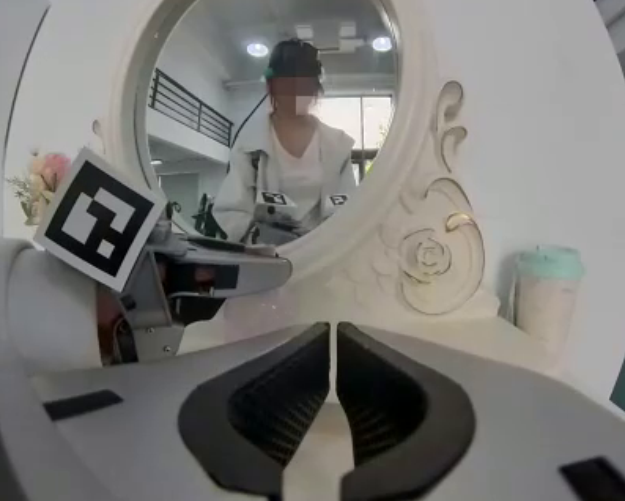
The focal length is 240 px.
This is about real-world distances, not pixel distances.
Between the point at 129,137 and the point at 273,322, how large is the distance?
36.9 cm

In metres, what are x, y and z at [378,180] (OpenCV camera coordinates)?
(0.078, -0.082, 0.264)

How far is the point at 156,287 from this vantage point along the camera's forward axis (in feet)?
0.447

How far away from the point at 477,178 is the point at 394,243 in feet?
0.451

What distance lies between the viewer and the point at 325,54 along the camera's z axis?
0.289 metres

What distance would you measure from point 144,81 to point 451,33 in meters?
0.508

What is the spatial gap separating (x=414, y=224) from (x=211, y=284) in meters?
0.227

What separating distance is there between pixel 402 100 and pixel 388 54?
0.372 ft

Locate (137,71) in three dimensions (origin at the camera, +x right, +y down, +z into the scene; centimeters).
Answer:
(-31.9, -29.7, 30.1)

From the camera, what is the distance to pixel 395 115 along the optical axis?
0.245 metres

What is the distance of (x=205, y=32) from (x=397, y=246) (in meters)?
0.482

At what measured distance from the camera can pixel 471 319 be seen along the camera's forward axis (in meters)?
0.283

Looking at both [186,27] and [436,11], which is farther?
[186,27]

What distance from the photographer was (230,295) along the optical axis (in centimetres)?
17.3

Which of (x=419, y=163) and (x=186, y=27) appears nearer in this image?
(x=419, y=163)

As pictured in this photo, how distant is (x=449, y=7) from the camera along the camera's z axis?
0.671 ft

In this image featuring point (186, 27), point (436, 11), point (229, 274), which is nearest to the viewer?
point (229, 274)

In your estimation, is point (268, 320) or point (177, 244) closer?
point (177, 244)

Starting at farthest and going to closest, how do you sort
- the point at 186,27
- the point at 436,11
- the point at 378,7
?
the point at 186,27 → the point at 378,7 → the point at 436,11

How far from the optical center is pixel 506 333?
257 mm

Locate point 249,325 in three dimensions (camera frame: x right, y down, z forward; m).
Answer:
(-0.086, 0.102, 0.322)

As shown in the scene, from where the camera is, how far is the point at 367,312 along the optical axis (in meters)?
0.303

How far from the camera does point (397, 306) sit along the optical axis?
0.964 ft
